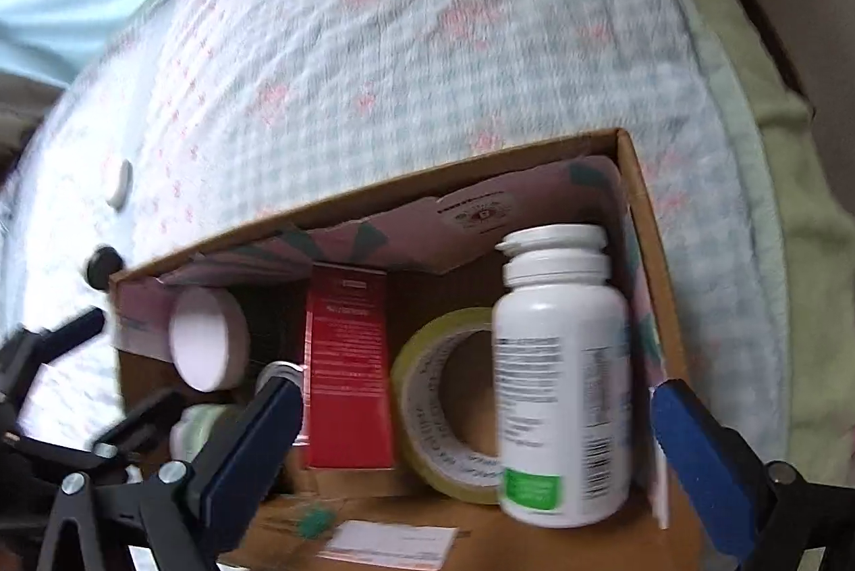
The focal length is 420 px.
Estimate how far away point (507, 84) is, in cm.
23.9
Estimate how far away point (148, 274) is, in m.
0.193
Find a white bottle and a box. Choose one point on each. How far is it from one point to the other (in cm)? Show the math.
White bottle: at (561, 347), depth ≈ 12.9 cm
Box: at (505, 567), depth ≈ 13.9 cm
Gap across the image ≈ 10.0 cm
Depth gap = 13.9 - 12.9 = 1.0 cm
Distance = sqrt(gap across the image^2 + depth gap^2) = sqrt(10.0^2 + 1.0^2) = 10.0 cm
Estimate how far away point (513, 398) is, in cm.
13.6
